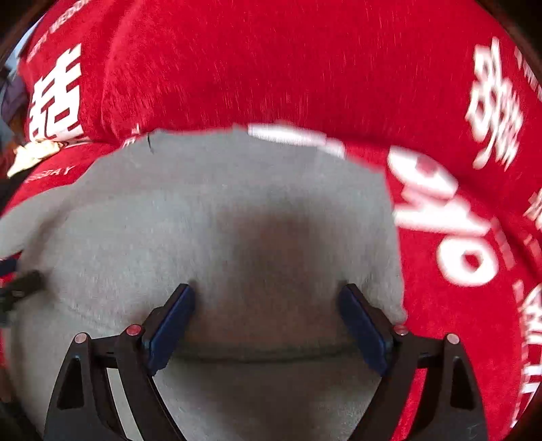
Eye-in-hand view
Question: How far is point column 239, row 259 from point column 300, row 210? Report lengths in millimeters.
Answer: 61mm

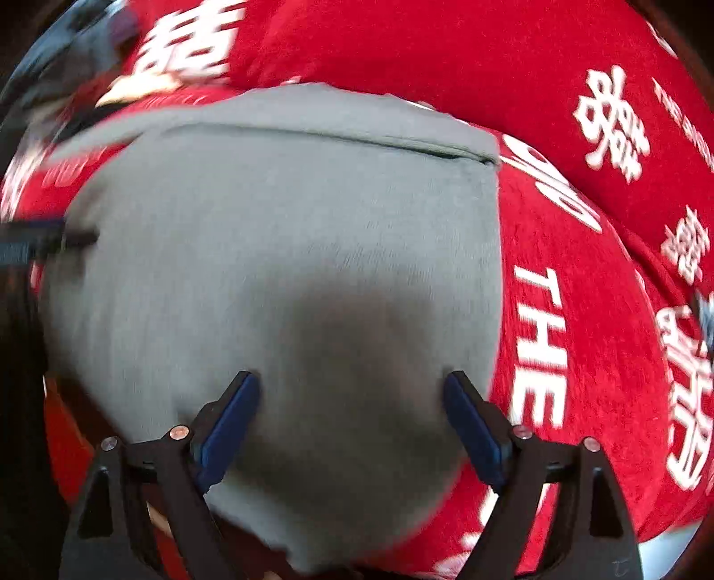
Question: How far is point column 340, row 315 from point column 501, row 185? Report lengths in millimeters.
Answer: 214mm

